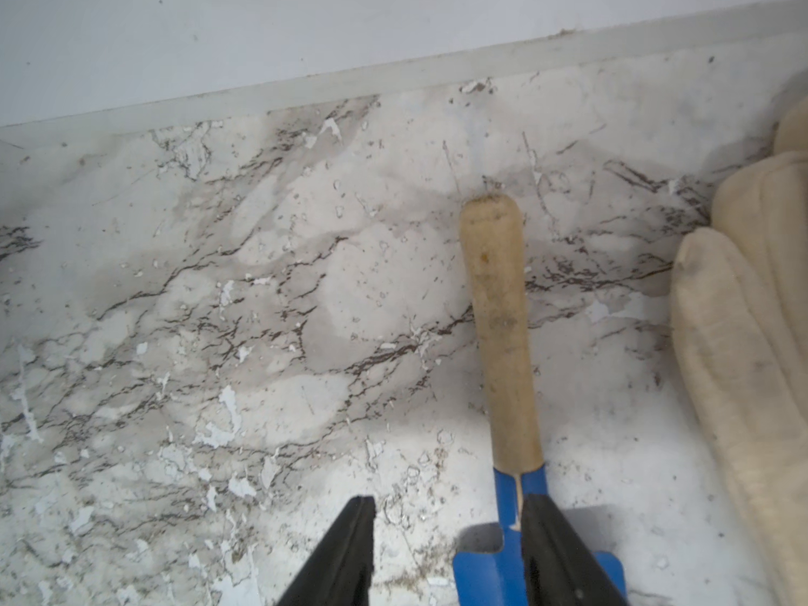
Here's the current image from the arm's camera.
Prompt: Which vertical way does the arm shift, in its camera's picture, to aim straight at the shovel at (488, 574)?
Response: down

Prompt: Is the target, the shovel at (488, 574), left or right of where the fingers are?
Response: right

